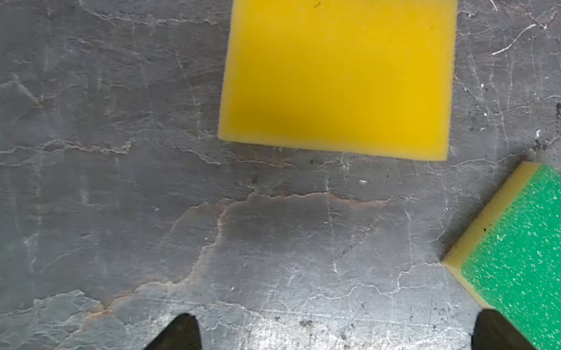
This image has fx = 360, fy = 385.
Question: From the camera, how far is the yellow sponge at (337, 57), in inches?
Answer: 5.8 in.

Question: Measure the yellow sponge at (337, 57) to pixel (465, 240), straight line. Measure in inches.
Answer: 4.3 in.

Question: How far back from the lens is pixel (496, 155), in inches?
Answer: 7.1 in.

